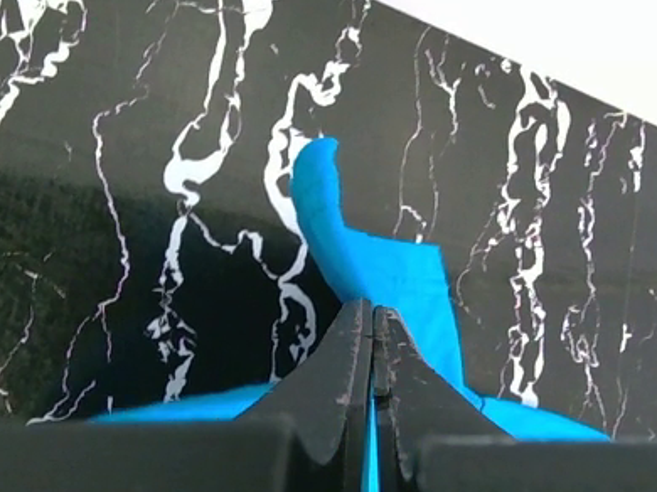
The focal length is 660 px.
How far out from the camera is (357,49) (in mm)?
294

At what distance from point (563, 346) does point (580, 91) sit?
142 mm

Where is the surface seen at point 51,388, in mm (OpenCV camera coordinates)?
(-95, 49, 235)

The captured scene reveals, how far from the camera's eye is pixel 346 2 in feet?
0.957

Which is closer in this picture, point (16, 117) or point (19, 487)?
point (19, 487)

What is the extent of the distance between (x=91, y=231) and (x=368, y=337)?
0.504ft

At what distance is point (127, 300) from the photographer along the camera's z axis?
24.7cm

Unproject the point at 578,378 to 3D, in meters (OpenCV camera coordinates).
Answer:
(0.137, 0.072, 0.349)

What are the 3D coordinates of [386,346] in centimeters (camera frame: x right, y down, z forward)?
(1.0, 1.8, 11.6)

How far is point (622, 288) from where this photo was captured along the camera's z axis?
0.367 m

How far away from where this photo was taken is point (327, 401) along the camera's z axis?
9.0cm

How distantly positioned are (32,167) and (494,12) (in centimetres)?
20.3

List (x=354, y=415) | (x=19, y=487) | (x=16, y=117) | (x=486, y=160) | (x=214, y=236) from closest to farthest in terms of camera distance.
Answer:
(x=19, y=487) → (x=354, y=415) → (x=16, y=117) → (x=214, y=236) → (x=486, y=160)

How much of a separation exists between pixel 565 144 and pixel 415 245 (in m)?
0.116

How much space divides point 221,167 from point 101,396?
0.315 ft

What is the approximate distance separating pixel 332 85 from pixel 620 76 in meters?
0.159

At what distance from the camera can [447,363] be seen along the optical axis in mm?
296

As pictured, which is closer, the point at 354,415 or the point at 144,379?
the point at 354,415

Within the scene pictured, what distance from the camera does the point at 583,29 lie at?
29.2 centimetres

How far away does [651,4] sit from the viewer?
0.260m

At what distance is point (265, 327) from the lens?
0.270 metres

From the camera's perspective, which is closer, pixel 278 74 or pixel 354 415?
pixel 354 415

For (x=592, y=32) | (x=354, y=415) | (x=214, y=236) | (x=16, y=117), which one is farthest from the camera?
(x=592, y=32)
